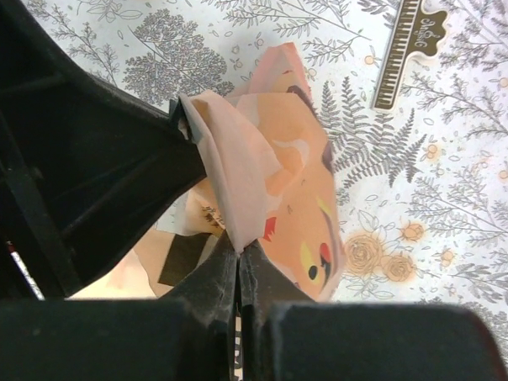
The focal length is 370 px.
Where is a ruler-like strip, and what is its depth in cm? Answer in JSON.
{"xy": [420, 31], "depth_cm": 32.7}
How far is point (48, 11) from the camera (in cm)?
33.0
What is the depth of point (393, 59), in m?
0.34
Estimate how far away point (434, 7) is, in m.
0.34
